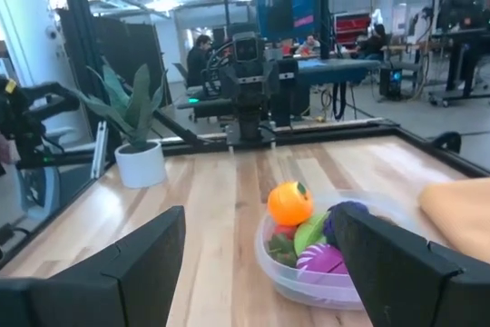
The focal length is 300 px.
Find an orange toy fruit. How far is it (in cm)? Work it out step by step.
Position in the image: (290, 205)
Opposite edges: (268, 203), (312, 203)
Size in the image = 312 − 268 = 44 px
Physical size ≈ 5.3 cm
Depth = focal length × physical size / size in the image = 300 × 5.3 / 44 = 36.1 cm
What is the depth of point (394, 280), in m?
0.073
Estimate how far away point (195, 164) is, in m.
0.695
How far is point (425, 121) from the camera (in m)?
3.557
